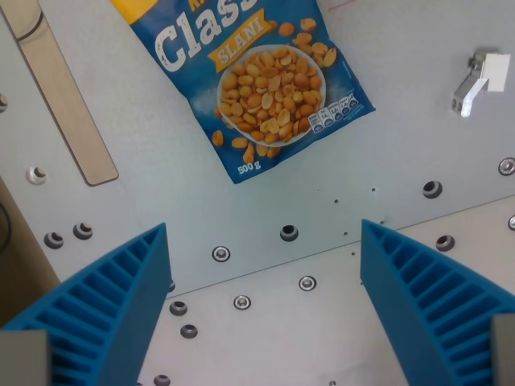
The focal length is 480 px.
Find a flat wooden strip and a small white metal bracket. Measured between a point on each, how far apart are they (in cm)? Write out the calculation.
Flat wooden strip: at (60, 96), depth ≈ 41.3 cm
Small white metal bracket: at (480, 80), depth ≈ 39.3 cm
Offset in the image plane ≈ 34.5 cm
Depth offset = 41.3 - 39.3 = 2.0 cm
Total distance = sqrt(offset in the image plane^2 + depth offset^2) = sqrt(34.5^2 + 2.0^2) = 34.6 cm
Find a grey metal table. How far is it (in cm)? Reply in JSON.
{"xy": [161, 177], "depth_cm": 44.7}
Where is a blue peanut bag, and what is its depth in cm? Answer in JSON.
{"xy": [257, 72], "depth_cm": 38.5}
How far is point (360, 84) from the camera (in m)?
0.39
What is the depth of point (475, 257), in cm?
49.3
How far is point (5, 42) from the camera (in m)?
0.39
